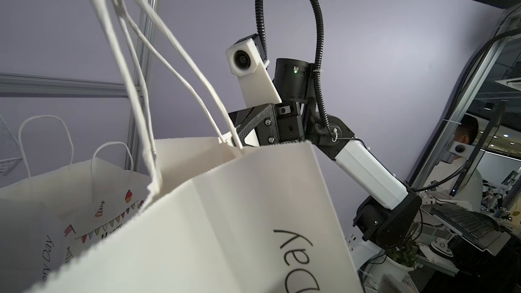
Input: Horizontal alignment with the bag at (47, 216) requires moving which way, left or right?
Output: Left
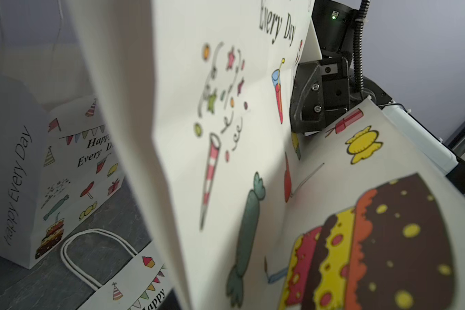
Input: Horizontal alignment with the bag at (30, 171) requires moving which way, left or right?
Output: Left
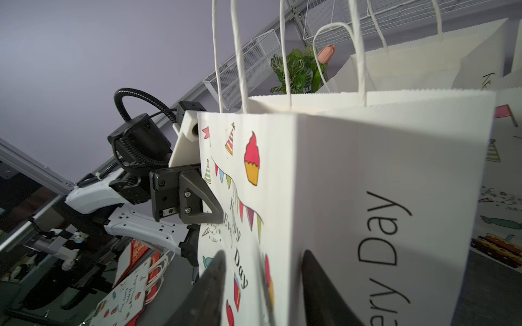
Input: Horizontal alignment with the bag at (461, 65) requires moving which way, left or right?
Output: Right
